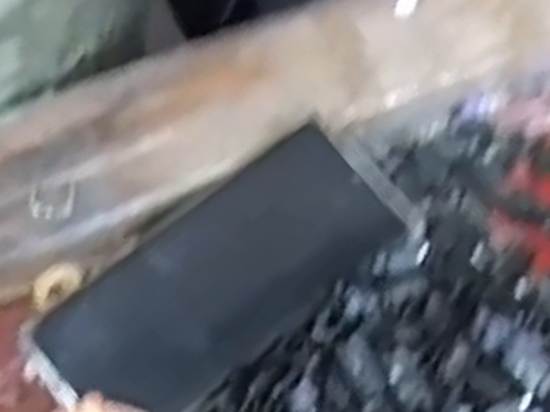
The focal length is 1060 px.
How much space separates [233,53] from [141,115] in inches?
2.21

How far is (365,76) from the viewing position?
50.4cm

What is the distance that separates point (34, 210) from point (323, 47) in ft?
0.515

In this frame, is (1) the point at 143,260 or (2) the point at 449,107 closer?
(1) the point at 143,260

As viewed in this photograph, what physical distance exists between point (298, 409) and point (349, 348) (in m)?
0.032

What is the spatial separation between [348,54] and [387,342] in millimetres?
149

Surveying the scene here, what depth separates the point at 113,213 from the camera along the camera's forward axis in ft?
1.492

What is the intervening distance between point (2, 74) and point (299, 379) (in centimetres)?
23.1

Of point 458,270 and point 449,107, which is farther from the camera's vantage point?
point 449,107

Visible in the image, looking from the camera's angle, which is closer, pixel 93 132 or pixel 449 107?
pixel 93 132

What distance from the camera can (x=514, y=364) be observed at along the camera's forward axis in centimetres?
43.2

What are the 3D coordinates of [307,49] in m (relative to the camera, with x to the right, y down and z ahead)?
(0.015, -0.073, 0.507)

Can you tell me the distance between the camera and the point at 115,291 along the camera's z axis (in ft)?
1.470

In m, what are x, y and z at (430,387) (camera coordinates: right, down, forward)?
(0.062, 0.073, 0.427)

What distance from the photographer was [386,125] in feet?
1.647

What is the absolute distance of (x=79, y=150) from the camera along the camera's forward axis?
0.470 metres

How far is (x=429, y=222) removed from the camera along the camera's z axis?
0.472 meters

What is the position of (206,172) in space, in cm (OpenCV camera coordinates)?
(-3.0, -1.5, 46.7)

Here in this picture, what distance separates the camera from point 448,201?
497mm

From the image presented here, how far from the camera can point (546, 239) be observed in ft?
1.661

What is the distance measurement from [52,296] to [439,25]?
224mm
